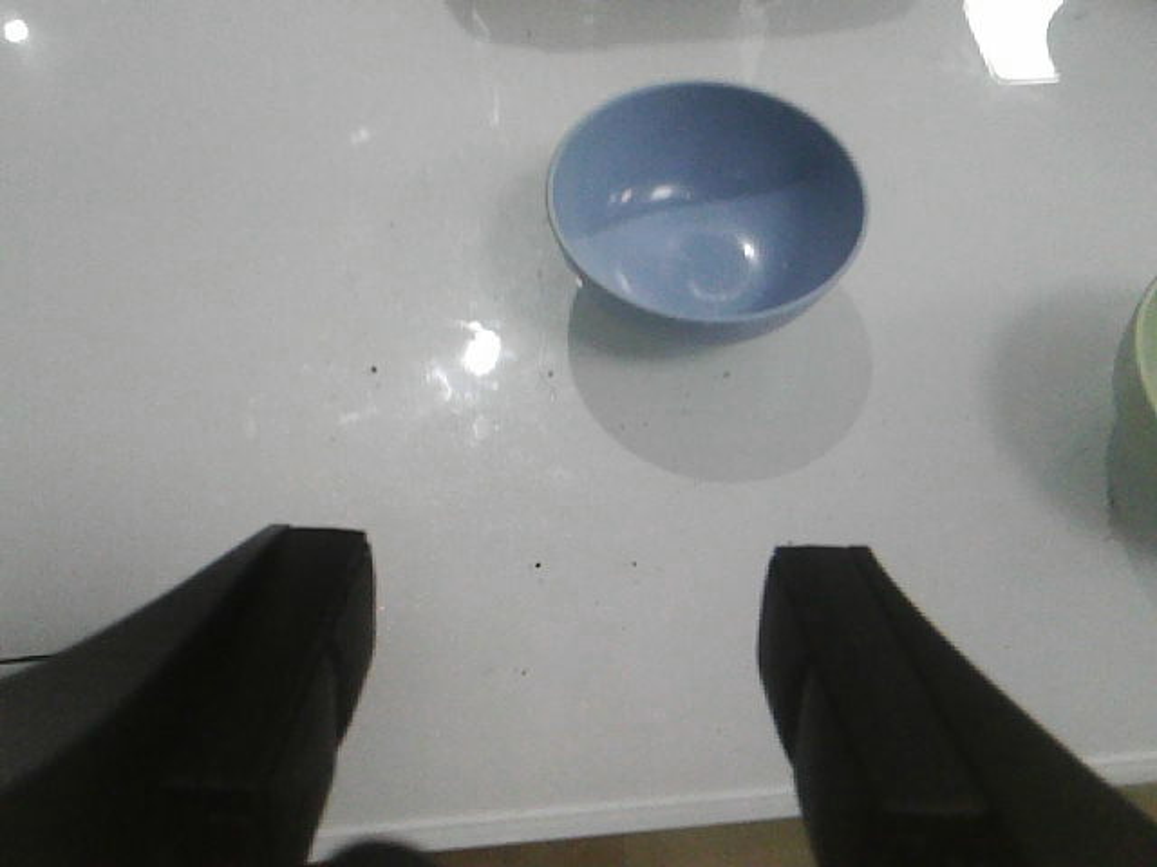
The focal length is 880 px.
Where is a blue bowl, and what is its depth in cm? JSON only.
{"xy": [705, 203], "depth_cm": 43.2}
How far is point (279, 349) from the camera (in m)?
0.400
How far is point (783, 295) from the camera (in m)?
0.392
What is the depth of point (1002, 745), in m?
0.077
